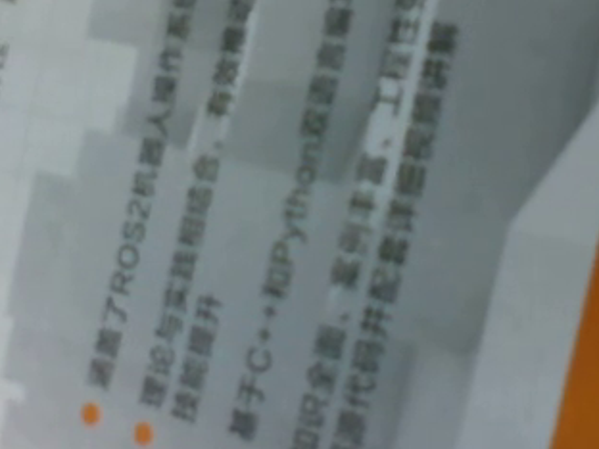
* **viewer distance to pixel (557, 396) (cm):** 11.6
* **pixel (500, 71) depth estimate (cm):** 12.0
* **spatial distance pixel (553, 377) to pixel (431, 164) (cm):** 2.5
